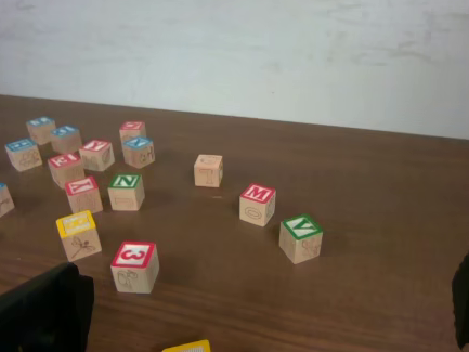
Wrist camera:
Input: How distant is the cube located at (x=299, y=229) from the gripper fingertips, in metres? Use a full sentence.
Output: The separation between the fingertips and the cube located at (x=299, y=229) measures 0.243 metres.
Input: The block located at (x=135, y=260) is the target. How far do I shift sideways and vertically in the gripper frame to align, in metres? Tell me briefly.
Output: Move 0.100 metres to the left and 0.128 metres down.
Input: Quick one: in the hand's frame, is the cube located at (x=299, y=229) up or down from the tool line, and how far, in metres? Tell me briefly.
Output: You'd move 0.129 metres down.
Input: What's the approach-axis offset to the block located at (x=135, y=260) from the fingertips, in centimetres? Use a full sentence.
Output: Along the gripper's pointing direction, the block located at (x=135, y=260) lies ahead of the fingertips by 15.6 centimetres.
